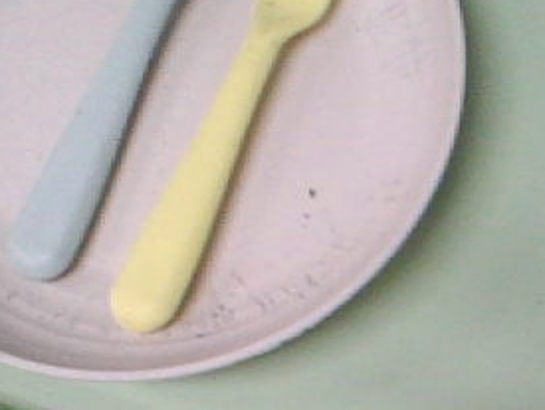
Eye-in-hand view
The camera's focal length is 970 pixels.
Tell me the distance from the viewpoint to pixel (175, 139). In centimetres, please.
roughly 32.2 centimetres

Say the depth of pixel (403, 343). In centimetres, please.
roughly 29.2 centimetres

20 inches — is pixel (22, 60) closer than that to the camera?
yes

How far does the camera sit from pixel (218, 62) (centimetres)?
roughly 33.0 centimetres

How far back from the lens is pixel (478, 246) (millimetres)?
roughly 299 millimetres

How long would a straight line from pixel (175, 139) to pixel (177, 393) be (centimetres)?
roughly 8.2 centimetres

